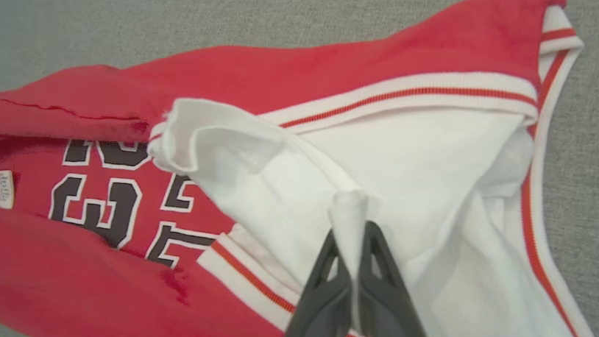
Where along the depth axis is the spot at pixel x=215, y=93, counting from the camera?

19.6cm.

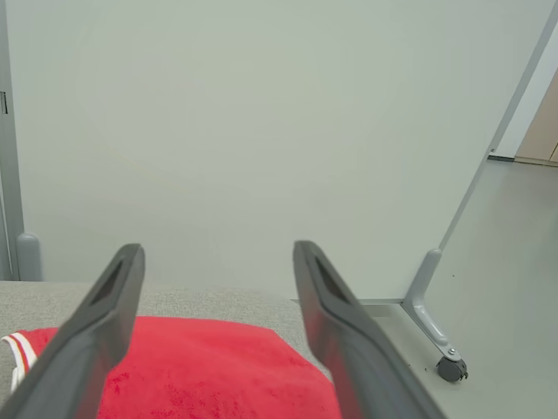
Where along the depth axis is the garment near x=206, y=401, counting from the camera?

22.0cm.

